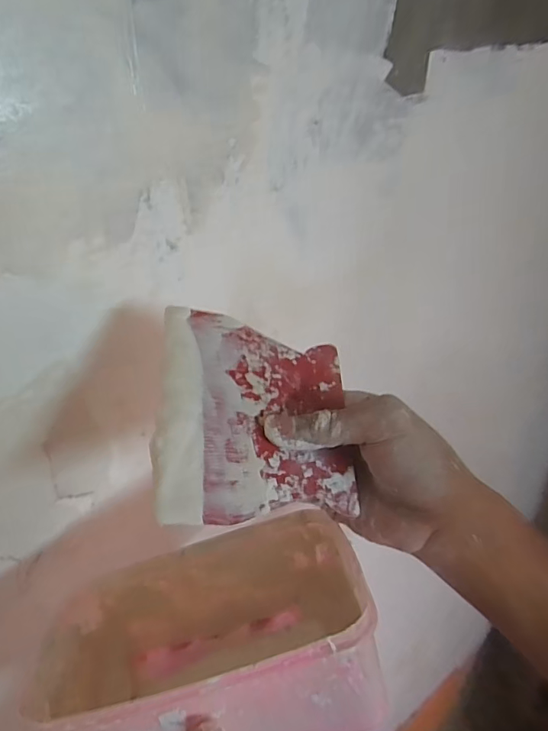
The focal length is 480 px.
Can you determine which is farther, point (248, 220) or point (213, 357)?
point (248, 220)

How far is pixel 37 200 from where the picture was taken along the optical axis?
0.266 meters

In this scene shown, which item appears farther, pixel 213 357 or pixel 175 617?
pixel 175 617

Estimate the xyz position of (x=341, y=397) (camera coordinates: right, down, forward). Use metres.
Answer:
(0.038, 0.020, 0.282)

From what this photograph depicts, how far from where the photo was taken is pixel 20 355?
0.280 metres

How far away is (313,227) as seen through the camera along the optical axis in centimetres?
40.7

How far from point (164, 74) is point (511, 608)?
35.5 centimetres

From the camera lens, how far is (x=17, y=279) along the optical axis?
269 millimetres

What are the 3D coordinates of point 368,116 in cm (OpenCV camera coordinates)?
(7.0, -19.0, 40.4)

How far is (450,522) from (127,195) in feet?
0.851

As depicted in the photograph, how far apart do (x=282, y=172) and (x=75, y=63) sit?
0.154 meters

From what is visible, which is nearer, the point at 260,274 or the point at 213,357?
the point at 213,357

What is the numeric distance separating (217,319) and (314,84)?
0.195 metres

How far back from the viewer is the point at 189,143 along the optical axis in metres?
0.313

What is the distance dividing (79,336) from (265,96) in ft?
0.654

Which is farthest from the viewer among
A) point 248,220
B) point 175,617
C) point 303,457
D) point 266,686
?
point 248,220

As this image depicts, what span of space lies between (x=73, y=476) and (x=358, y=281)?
318 millimetres

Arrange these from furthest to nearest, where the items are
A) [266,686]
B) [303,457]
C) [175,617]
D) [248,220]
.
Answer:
[248,220] → [175,617] → [303,457] → [266,686]

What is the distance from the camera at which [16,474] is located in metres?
0.295

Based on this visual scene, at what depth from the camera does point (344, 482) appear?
9.96 inches

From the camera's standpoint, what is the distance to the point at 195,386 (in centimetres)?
25.1

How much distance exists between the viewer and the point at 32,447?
0.976 feet

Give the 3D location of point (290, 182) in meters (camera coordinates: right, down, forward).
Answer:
(0.010, -0.133, 0.375)
